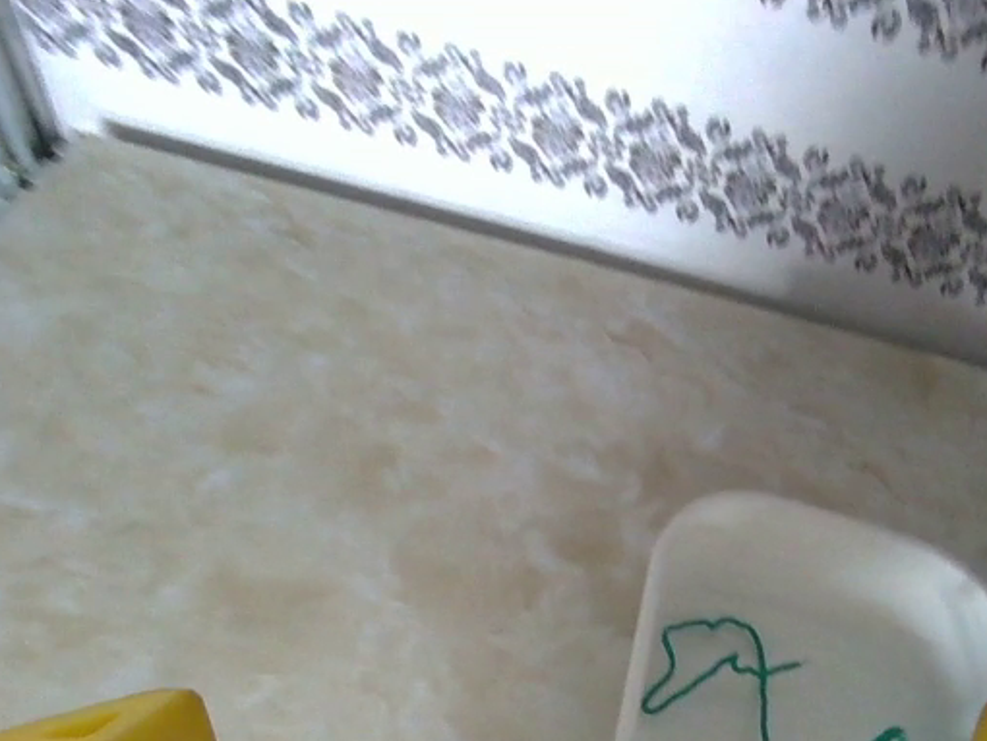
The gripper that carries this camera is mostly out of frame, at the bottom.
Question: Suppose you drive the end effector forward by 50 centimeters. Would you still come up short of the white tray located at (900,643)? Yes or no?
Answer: No.

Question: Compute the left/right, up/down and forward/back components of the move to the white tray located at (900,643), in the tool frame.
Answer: 14.9 centimeters to the right; 16.8 centimeters down; 21.9 centimeters forward.

